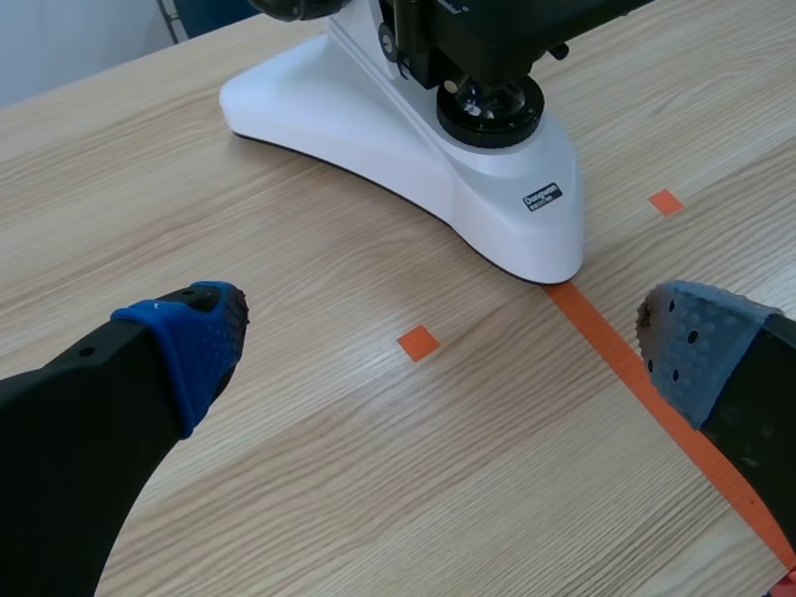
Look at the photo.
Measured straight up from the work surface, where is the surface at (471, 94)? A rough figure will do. 9 cm.
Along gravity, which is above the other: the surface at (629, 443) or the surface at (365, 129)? The surface at (365, 129).
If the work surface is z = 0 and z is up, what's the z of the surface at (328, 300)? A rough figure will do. 0 cm.
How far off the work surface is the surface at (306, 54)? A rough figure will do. 6 cm.
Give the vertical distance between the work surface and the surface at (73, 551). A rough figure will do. 21 cm.
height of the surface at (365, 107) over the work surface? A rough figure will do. 6 cm.
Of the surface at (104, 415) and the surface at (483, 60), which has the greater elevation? The surface at (104, 415).
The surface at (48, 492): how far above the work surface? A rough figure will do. 22 cm.
